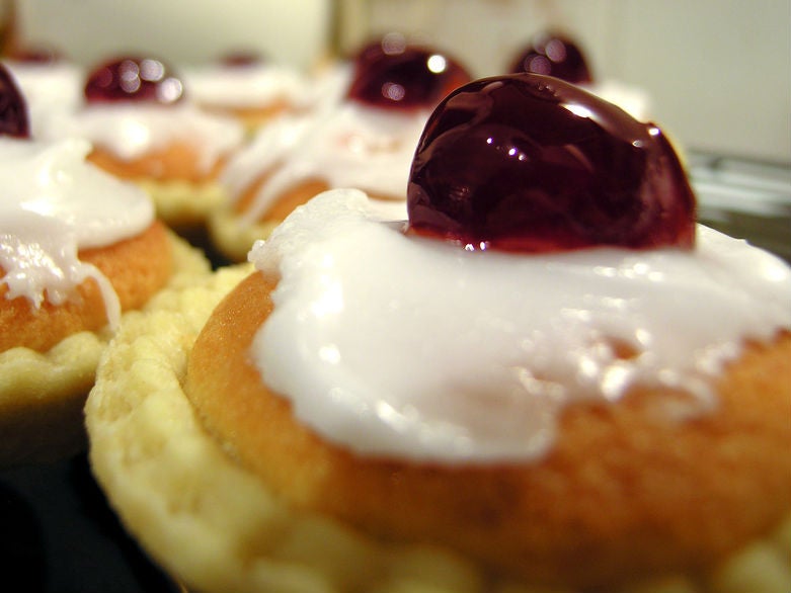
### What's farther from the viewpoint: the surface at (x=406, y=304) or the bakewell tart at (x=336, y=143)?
The bakewell tart at (x=336, y=143).

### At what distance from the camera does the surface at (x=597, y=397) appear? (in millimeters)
100 mm.

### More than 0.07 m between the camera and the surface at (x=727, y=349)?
Yes.

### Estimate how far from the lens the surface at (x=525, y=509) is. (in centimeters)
9.8 cm.

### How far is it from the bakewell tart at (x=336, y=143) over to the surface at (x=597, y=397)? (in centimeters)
7.5 cm.

